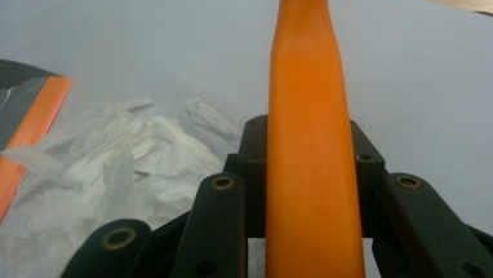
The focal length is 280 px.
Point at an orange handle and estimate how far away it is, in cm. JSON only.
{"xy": [314, 243], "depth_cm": 6.4}
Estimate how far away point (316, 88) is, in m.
0.09
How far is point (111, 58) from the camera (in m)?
0.25
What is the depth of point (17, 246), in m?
0.13
